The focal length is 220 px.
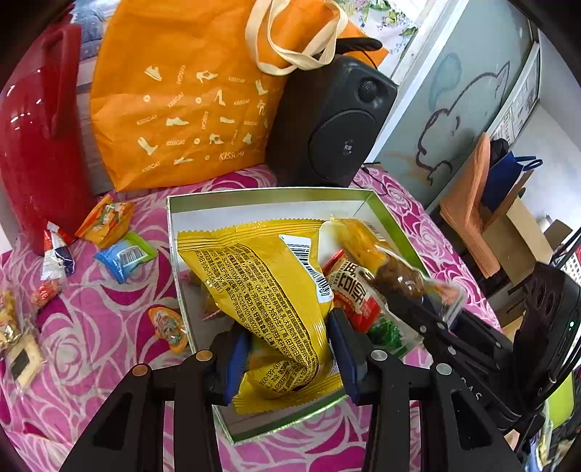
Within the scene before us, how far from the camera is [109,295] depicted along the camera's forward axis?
169 mm

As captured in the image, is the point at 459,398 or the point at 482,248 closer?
the point at 459,398

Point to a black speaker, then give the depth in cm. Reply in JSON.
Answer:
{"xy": [333, 120], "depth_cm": 23.1}

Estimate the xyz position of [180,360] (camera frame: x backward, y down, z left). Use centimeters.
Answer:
(-16.9, 9.6, 10.0)

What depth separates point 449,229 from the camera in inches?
39.73

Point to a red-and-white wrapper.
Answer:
[56,251]

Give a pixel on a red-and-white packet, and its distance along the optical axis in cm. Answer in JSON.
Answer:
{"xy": [353, 293], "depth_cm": 22.7}

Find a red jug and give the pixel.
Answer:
[39,145]

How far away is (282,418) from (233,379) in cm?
9.0

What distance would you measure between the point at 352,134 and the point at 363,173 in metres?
0.25

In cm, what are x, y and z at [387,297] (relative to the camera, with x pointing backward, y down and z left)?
(-16.4, 3.3, -7.7)

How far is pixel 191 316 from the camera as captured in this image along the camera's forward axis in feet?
0.49

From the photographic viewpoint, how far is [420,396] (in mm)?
61

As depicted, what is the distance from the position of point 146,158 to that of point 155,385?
9.28 inches

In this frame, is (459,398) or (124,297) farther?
(124,297)

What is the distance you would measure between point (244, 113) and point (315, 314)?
0.28 meters

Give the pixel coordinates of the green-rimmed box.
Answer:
[174,231]

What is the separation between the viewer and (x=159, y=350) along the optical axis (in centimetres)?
16.6

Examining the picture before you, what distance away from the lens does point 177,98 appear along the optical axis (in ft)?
0.58

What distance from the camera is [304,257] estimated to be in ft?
0.39

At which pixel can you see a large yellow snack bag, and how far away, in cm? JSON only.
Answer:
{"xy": [261, 290], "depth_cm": 9.3}

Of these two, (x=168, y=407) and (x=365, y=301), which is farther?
(x=365, y=301)

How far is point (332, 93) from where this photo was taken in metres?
0.20
